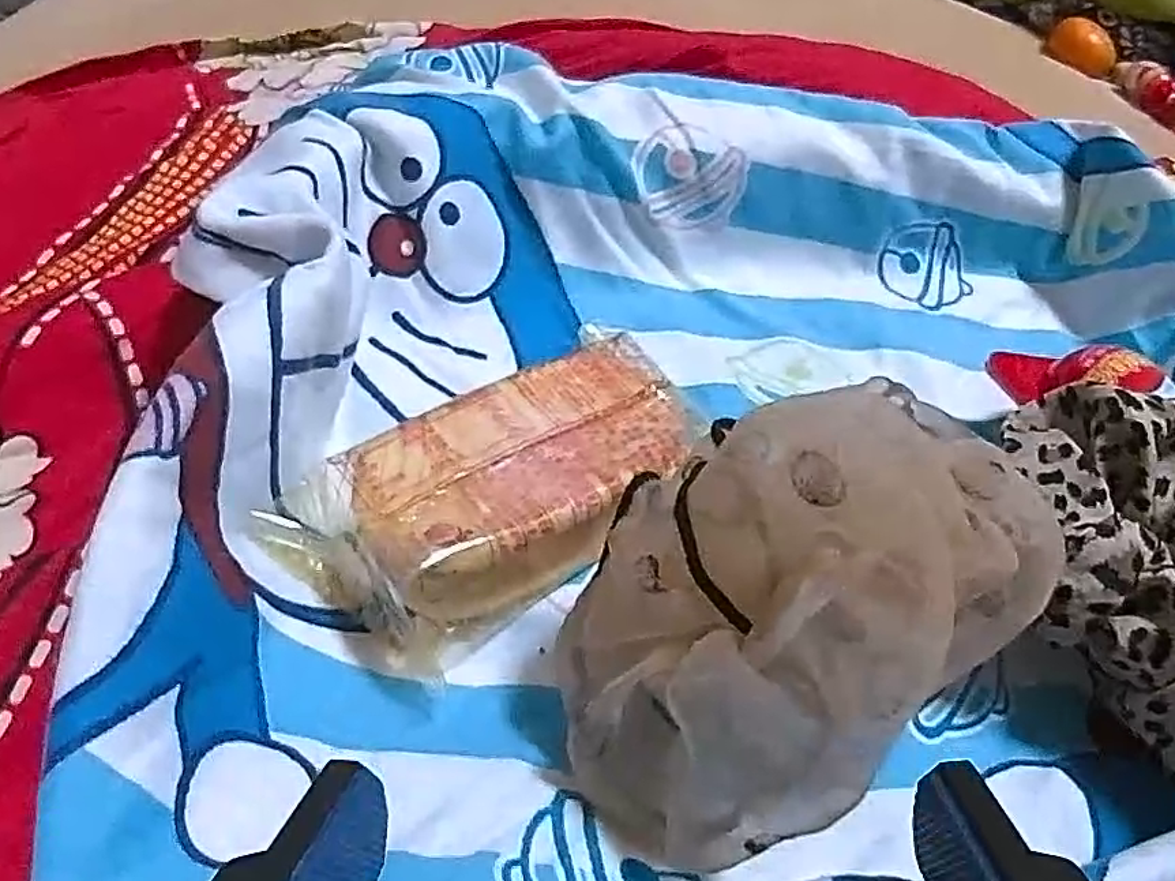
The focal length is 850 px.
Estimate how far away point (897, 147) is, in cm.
24.4
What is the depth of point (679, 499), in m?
0.14
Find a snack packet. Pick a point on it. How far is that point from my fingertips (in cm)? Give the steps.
Where the fingertips would meet: pixel (656, 768), depth ≈ 13.1 cm
Snack packet: pixel (447, 521), depth ≈ 15.3 cm
Forward = object depth - fingertip depth = 15.3 - 13.1 = 2.2 cm
Right of the fingertips ≈ -3.9 cm
Down from the fingertips ≈ -4.0 cm
Straight-line distance = √(forward² + right² + down²) = √(2.2² + (-3.9)² + (-4.0)²) = 6.0 cm
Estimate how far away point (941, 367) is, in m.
0.24
